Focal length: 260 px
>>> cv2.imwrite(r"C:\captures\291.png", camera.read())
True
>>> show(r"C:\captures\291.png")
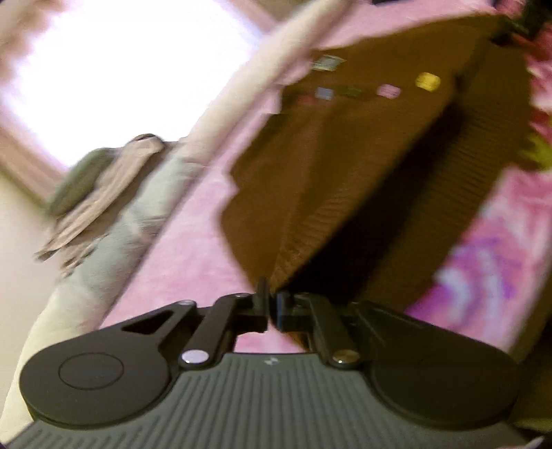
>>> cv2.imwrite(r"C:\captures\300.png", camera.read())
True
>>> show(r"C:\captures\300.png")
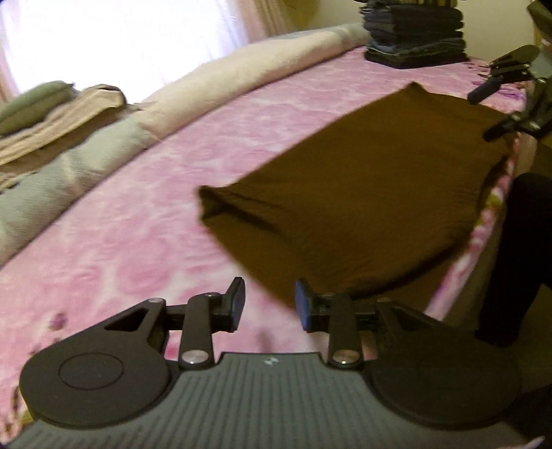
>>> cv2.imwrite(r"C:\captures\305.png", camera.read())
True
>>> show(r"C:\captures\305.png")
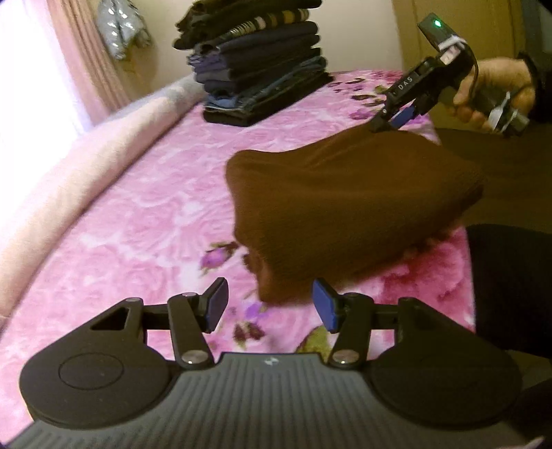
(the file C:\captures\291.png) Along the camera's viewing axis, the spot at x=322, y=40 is 0.671 m out.
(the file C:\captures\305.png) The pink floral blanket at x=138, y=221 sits 0.385 m from the camera.
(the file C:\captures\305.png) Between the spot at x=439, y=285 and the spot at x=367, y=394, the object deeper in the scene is the spot at x=439, y=285.
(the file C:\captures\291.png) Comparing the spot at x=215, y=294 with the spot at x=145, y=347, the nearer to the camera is the spot at x=145, y=347.
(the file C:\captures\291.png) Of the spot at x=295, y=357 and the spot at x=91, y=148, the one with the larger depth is the spot at x=91, y=148.
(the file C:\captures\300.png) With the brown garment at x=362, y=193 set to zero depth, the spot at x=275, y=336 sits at -0.063 m.
